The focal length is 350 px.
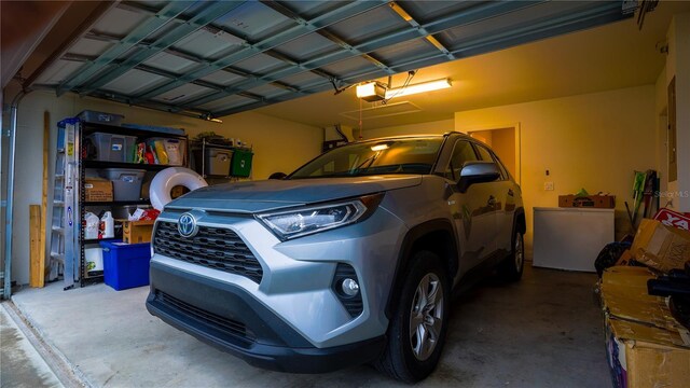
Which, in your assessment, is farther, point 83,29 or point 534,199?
point 534,199

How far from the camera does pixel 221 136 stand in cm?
572

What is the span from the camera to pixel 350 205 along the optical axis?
1.49 meters

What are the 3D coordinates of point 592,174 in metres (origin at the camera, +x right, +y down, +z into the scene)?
(3.96, -0.32, 5.62)

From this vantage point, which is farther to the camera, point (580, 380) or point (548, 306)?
point (548, 306)

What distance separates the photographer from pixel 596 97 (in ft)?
18.3

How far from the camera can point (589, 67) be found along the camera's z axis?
443cm

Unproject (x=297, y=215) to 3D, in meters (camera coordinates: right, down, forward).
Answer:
(-0.20, 0.09, 1.46)

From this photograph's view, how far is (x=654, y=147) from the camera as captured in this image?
5.16 meters

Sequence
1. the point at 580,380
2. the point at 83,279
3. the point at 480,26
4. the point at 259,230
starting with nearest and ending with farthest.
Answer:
the point at 259,230 → the point at 580,380 → the point at 480,26 → the point at 83,279

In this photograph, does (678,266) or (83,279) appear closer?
(678,266)

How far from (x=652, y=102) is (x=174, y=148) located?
6884 millimetres

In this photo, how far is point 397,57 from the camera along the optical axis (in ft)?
11.0

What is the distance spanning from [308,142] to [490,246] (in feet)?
18.2

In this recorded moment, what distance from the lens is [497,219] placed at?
2988 millimetres

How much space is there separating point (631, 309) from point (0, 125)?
544 cm

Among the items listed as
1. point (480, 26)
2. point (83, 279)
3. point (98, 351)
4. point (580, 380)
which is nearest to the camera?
point (580, 380)

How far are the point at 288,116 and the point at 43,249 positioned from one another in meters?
4.33

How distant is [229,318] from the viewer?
1.49m

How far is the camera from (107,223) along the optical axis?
4.11 meters

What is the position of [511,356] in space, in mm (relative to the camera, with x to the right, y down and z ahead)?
(1008, 982, 2125)

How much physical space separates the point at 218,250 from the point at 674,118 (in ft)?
13.6

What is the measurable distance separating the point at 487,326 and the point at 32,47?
13.4 ft
